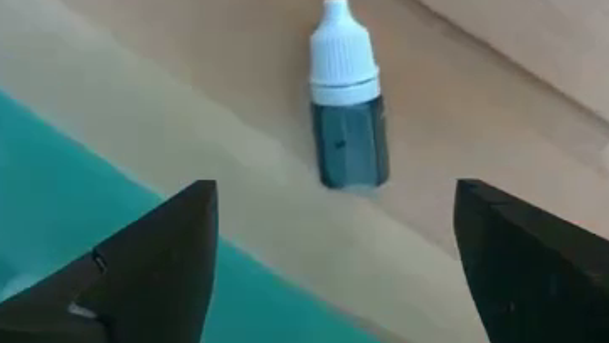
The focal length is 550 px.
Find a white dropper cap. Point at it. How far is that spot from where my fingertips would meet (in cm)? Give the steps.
Where the fingertips would meet: at (349, 209), depth: about 10.9 cm
White dropper cap: at (345, 84), depth: about 13.2 cm
Ahead = object depth - fingertip depth = 13.2 - 10.9 = 2.3 cm
Right of the fingertips: about 0.1 cm
Down from the fingertips: about -2.6 cm
Straight-line distance = sqrt(ahead^2 + right^2 + down^2) = sqrt(2.3^2 + 0.1^2 + (-2.6)^2) = 3.5 cm
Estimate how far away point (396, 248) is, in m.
0.163
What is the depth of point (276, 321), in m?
0.170
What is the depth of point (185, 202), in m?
0.091
